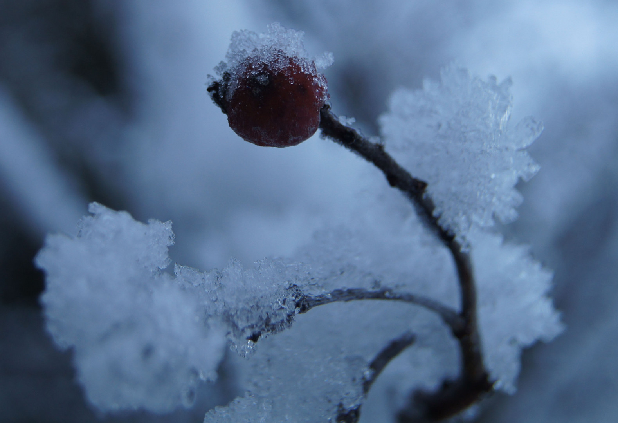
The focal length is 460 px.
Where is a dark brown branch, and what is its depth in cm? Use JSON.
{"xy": [385, 295], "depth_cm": 4.2}
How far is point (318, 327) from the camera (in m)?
0.048
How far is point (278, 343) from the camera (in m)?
0.047
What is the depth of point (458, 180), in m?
0.043
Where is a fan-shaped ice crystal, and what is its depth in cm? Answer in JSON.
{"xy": [463, 147], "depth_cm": 4.4}
